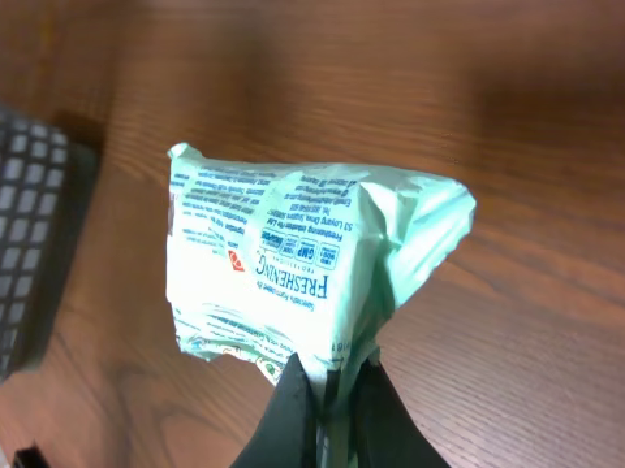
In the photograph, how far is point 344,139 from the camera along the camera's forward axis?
32.0 centimetres

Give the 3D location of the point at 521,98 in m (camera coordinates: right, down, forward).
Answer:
(0.123, -0.080, 0.244)

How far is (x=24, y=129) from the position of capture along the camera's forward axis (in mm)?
498

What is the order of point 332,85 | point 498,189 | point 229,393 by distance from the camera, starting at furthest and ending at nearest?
point 229,393, point 332,85, point 498,189

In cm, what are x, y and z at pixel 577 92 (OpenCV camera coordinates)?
(14.6, -7.8, 22.7)

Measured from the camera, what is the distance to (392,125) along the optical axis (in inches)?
11.67

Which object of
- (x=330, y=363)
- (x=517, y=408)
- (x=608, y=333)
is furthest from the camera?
(x=517, y=408)

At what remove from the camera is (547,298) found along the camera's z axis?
0.729 feet

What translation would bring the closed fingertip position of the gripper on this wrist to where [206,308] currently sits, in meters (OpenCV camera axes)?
(-0.028, -0.016, 0.007)

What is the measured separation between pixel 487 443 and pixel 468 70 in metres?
0.225

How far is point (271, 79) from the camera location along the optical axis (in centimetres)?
38.1

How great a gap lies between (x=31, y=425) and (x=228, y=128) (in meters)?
0.506

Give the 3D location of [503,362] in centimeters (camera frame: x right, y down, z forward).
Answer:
(10.6, 7.1, 23.2)

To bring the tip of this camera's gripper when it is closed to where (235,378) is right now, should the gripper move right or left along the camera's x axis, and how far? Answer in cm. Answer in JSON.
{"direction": "left", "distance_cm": 6.7}

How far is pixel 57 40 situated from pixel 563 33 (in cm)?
79.4

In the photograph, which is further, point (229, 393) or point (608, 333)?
point (229, 393)

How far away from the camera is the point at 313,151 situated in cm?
33.8

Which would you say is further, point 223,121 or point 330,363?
point 223,121

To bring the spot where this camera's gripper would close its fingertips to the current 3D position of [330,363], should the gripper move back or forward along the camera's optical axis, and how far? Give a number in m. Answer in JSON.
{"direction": "back", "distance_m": 0.020}

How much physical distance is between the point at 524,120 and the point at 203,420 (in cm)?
34.5

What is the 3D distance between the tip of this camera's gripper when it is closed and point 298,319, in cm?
2.6

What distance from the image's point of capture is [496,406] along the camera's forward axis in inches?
9.07

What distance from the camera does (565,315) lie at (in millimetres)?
216

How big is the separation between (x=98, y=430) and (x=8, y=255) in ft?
0.765

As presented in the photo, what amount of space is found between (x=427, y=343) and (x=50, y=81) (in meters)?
0.770

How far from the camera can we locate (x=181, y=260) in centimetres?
10.3

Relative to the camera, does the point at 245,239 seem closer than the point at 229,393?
Yes
